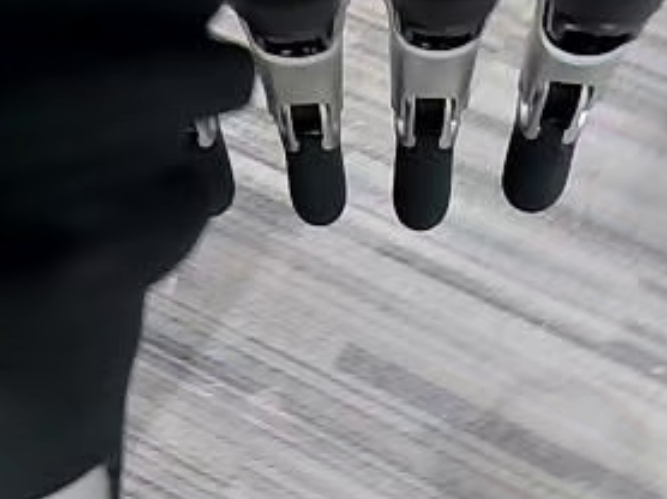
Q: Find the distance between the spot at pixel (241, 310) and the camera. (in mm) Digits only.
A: 663
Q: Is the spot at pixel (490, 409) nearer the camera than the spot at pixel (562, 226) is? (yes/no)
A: yes
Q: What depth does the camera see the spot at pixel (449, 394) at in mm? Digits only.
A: 617
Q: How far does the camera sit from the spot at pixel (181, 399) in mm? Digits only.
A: 616
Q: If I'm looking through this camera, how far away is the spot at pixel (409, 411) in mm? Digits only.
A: 608
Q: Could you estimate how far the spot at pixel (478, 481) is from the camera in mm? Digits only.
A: 573
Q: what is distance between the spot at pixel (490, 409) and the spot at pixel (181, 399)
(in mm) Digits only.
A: 256
